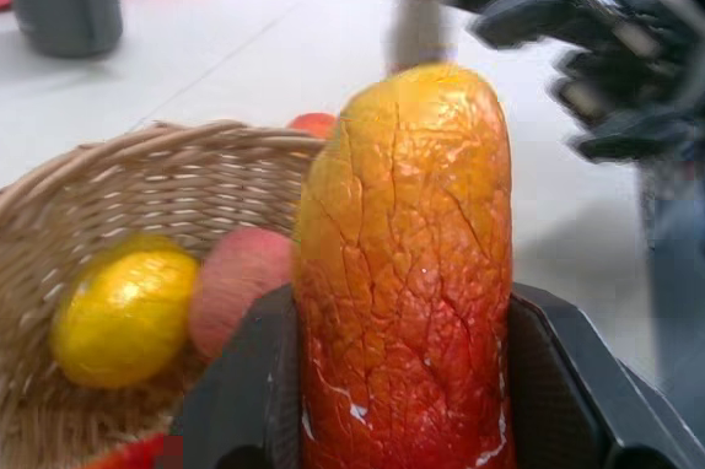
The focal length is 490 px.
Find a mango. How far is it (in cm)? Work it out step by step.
Pixel: (407, 295)
Endpoints: (299, 308), (507, 308)
Size in the image = 507 - 299 = 208 px
Actual size ≈ 3.5 cm
Distance from the camera = focal length × actual size / size in the image = 490 × 3.5 / 208 = 8.2 cm
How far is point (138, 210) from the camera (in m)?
0.214
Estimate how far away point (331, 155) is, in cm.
8.5
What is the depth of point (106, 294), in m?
0.201
